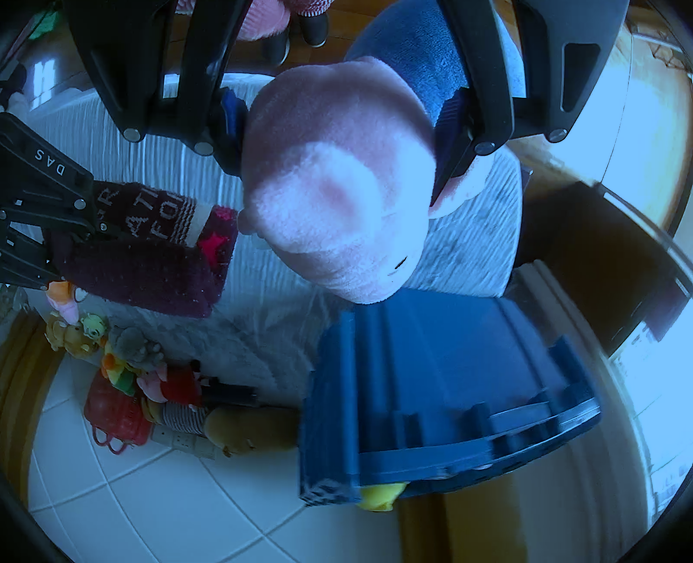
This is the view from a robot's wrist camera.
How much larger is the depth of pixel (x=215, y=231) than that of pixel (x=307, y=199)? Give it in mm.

70

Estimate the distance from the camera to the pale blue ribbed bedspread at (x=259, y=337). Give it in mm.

485

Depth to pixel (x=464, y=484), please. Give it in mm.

449

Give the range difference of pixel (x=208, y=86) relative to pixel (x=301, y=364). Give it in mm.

-495

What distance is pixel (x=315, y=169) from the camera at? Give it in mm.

73

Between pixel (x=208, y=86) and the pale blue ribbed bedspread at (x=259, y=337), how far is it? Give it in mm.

488

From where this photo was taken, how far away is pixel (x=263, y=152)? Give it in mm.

75

